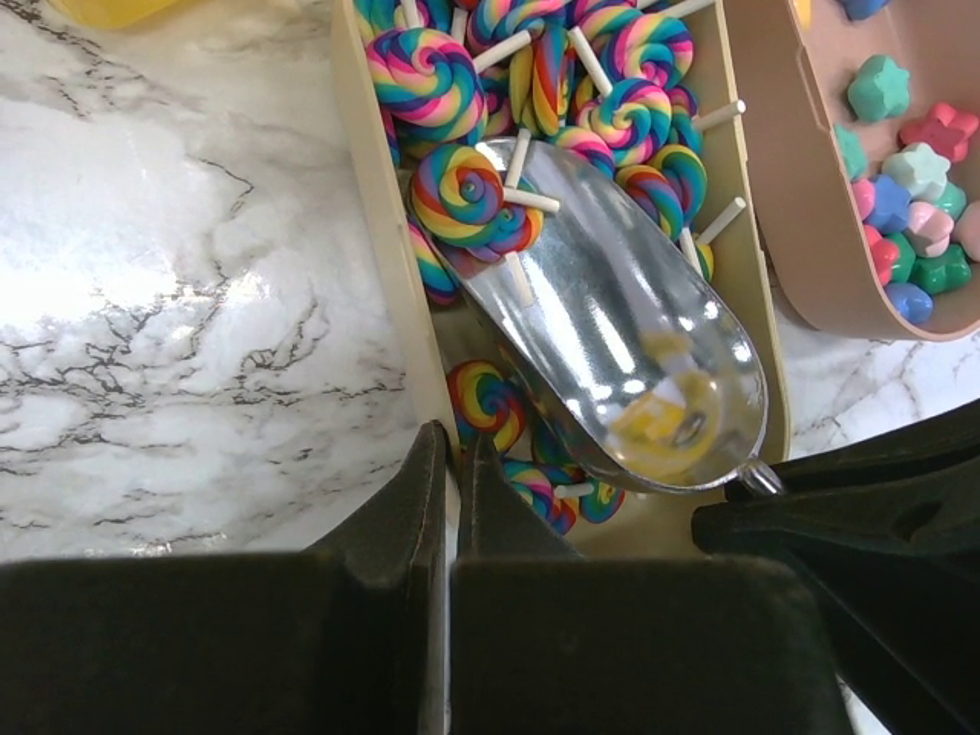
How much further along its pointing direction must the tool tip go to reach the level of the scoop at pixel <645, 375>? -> It's 1.1 cm.
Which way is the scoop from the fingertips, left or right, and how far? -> That's 4.3 cm right.
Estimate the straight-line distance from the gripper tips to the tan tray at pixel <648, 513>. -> It's 6.9 cm.
